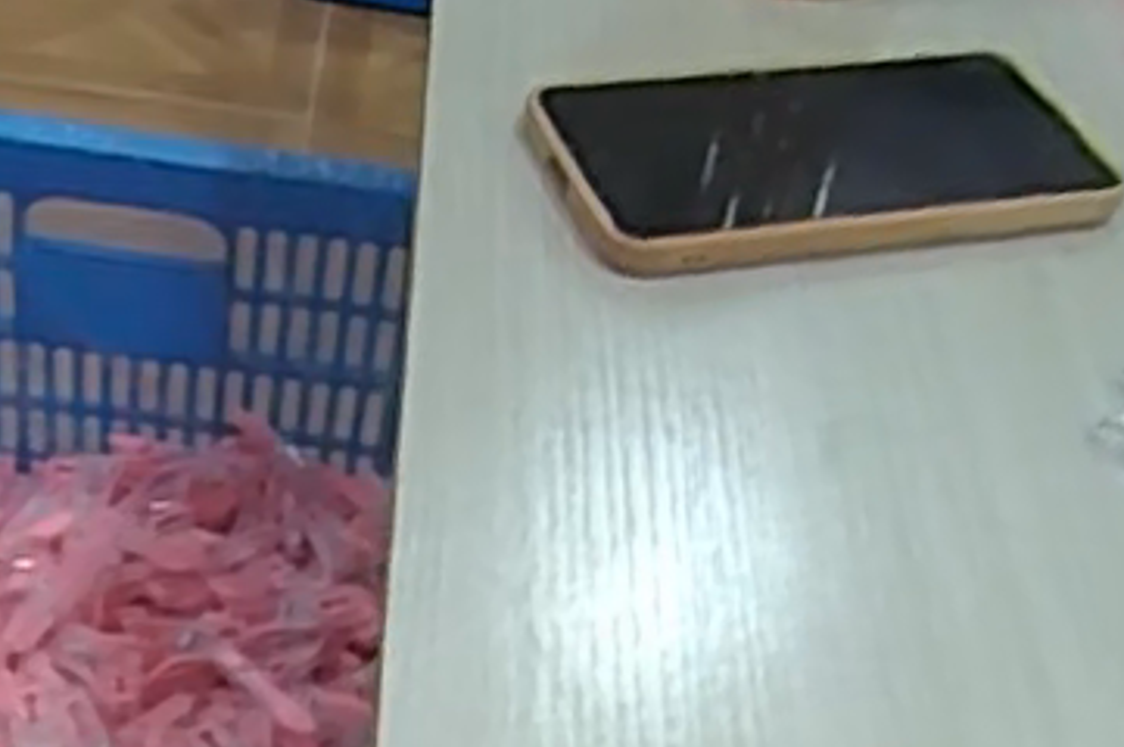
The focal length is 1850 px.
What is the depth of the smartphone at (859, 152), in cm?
51.3
